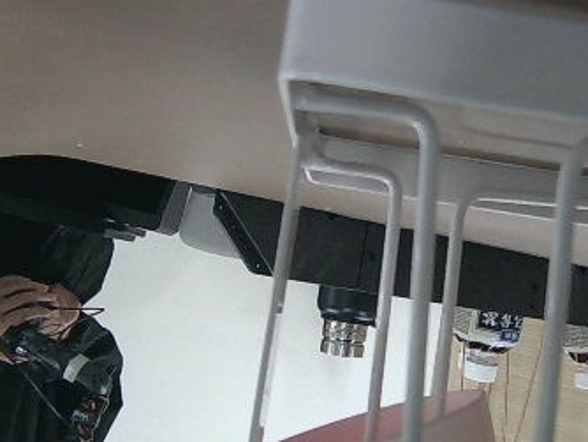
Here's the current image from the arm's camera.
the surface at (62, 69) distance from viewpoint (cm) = 21.4
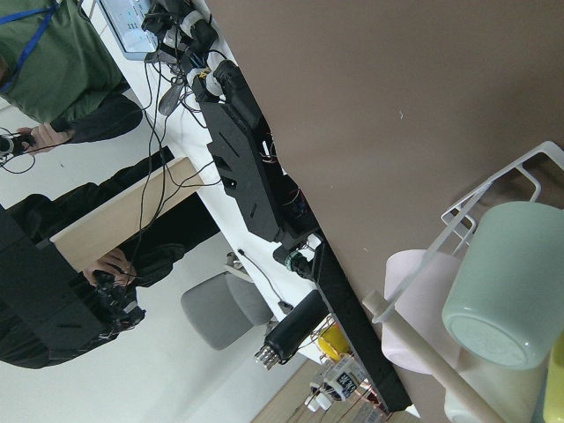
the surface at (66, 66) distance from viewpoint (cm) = 122.4
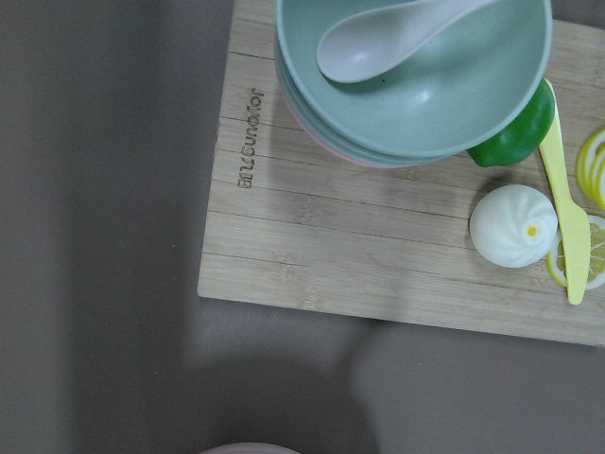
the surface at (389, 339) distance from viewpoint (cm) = 34.8
